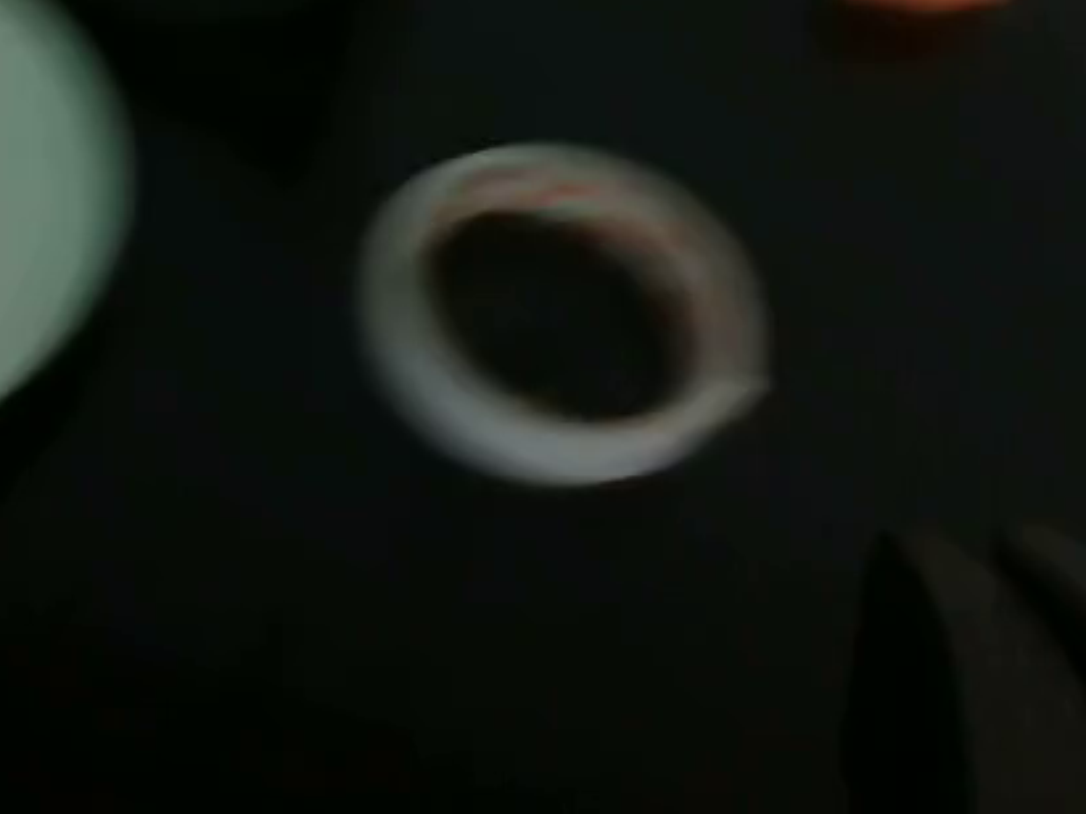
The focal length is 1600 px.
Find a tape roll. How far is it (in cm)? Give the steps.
Pixel: (606, 199)
Endpoints: (363, 315), (762, 315)
Apparent size = 762 - 363 = 399 px
True size ~ 11.7 cm
Depth = focal length * true size / apparent size = 1600 * 11.7 / 399 = 46.9 cm
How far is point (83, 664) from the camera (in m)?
0.371
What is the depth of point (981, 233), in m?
0.493
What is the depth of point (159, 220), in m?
0.444
